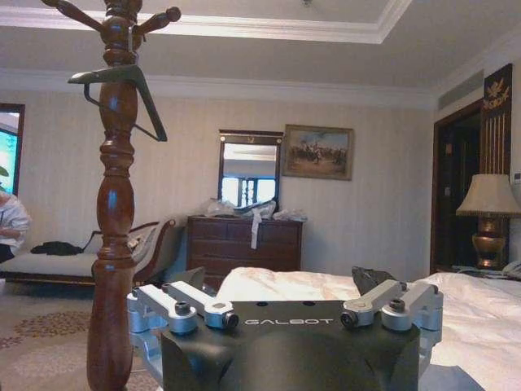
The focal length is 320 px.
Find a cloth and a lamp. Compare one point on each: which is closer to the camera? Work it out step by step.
Cloth: at (15, 217), depth ≈ 302.3 cm
Lamp: at (489, 199), depth ≈ 235.4 cm
Compare the depths: 235.4 < 302.3
Answer: lamp
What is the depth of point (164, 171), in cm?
379.9
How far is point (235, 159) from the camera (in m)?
3.763
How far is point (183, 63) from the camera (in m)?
3.452
